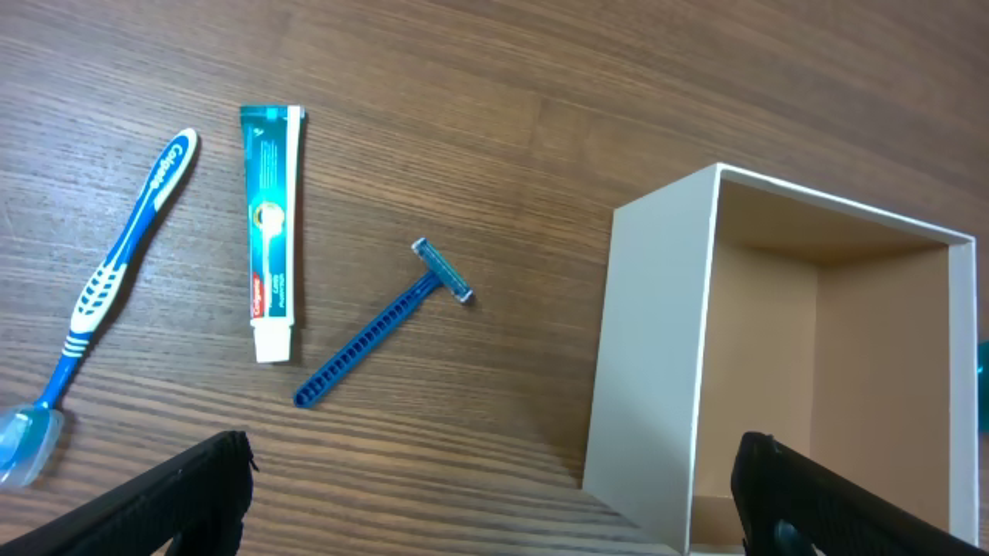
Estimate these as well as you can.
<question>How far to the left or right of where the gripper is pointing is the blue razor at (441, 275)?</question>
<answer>It comes to 3.1 cm left.</answer>
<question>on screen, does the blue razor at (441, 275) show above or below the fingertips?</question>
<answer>The blue razor at (441, 275) appears above the fingertips in the image.</answer>
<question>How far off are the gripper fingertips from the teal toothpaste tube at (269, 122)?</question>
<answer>Around 25.3 cm to the teal toothpaste tube at (269, 122).</answer>
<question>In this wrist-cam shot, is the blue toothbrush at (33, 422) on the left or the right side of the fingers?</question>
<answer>Left, I think.</answer>
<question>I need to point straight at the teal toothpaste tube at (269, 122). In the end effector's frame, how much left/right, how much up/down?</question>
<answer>To line the gripper up with the teal toothpaste tube at (269, 122) in its own frame, it should move 12.6 cm left and 2.8 cm up.</answer>
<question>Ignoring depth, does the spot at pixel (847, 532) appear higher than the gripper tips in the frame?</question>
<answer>No.</answer>
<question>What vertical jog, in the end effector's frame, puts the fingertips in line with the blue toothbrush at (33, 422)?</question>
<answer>The up/down move of the end effector in its own frame that lines it up with the blue toothbrush at (33, 422) is 8.8 cm down.</answer>
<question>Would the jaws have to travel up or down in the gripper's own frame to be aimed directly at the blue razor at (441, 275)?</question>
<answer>To aim directly at the blue razor at (441, 275), the end effector must shift, in its own frame, down.</answer>
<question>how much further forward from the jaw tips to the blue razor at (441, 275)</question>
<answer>Still 19.0 cm.</answer>
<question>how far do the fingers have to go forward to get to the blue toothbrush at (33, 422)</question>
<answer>10.5 cm ahead.</answer>
